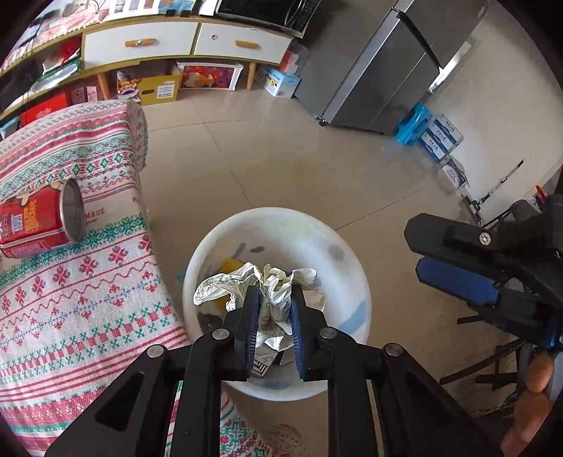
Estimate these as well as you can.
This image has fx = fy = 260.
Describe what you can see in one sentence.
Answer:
Black gripper jaws hold a crumpled piece of shiny foil over an open round container on a tiled floor, beside a table with a patterned cloth and a can on its side, with drawers and a fridge in the background.
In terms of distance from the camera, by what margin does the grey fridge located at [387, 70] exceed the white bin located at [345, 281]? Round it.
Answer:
About 22 in.
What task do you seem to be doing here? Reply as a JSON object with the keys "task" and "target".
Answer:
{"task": "throwing away rubbish", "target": "round white bin"}
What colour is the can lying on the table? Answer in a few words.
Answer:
Mostly red.
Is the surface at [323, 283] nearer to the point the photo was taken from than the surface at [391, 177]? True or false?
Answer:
True.
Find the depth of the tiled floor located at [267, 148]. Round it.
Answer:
About 32 in.
